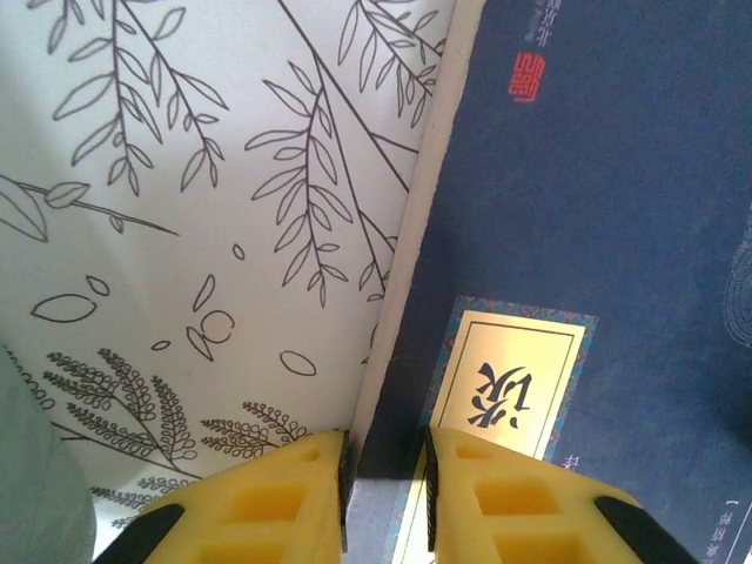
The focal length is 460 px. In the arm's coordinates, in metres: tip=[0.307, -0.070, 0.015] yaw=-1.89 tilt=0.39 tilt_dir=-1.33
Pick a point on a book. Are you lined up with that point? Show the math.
Book: at (565, 322)
Going straight down, the gripper lands at: (388, 450)
Gap right in the picture: about 0.035 m
Gap up in the picture: about 0.025 m
Picture right, in the arm's axes = (cos(yaw), sin(yaw)) = (cos(-1.89), sin(-1.89)) = (-0.314, -0.949)
Picture up, in the arm's axes = (-sin(yaw), cos(yaw)) = (0.949, -0.314)
Move = gap right * picture right + gap up * picture up = 0.035 * (-0.314, -0.949) + 0.025 * (0.949, -0.314) = (0.013, -0.041) m
Goal = tip + move = (0.307, -0.070) + (0.013, -0.041) = (0.320, -0.111) m
Length of the move = sqrt(0.013^2 + (-0.041)^2) = 0.043 m
Lined up (within 0.02 m)? 0.043 >= 0.02, so no
